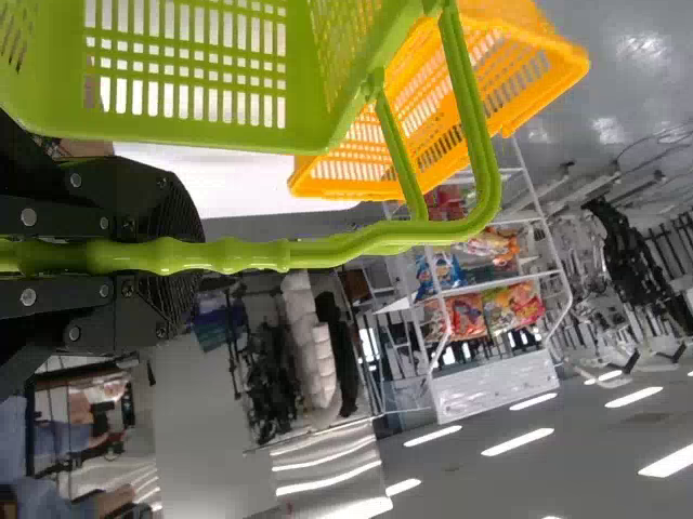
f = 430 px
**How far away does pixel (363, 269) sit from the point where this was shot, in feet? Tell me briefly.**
Estimated at 14.4 feet.

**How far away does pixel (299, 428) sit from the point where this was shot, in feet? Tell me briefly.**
Estimated at 12.4 feet.

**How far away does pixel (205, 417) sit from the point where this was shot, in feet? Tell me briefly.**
Estimated at 15.8 feet.

